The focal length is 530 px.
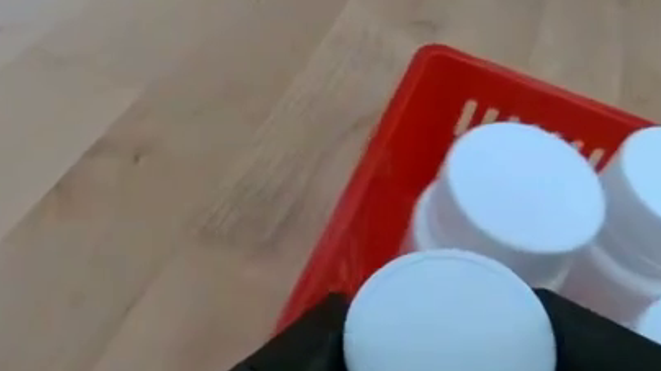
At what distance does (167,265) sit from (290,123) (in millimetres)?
75

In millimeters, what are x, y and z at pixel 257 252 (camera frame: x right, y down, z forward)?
(-24, 22, 178)

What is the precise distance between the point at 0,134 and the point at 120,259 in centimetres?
6.9

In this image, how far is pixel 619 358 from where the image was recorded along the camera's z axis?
0.224 ft

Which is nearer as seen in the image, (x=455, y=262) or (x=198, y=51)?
(x=455, y=262)

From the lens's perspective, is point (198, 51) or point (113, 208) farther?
point (198, 51)

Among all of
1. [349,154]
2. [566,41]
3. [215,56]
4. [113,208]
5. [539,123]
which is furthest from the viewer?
[566,41]

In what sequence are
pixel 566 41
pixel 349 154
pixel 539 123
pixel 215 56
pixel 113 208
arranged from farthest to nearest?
pixel 566 41
pixel 215 56
pixel 349 154
pixel 113 208
pixel 539 123

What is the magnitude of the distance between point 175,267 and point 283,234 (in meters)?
0.036

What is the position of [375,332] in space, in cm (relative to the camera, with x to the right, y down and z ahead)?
(0.7, 2.4, 8.5)

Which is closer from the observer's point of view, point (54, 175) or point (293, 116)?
point (54, 175)

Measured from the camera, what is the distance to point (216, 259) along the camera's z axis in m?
0.176

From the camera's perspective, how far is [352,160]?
0.206 metres

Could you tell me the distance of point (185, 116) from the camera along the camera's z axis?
0.700 ft

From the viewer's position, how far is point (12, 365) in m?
0.150

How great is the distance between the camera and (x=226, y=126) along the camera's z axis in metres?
0.212

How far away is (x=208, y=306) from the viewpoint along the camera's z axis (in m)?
0.166

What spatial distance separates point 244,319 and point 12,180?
0.304ft

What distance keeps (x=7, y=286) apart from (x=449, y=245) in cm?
13.2

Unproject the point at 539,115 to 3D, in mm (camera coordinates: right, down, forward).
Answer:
(65, -22, 160)

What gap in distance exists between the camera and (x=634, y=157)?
11.8 cm

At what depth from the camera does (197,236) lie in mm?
180

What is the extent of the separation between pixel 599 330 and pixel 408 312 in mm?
31
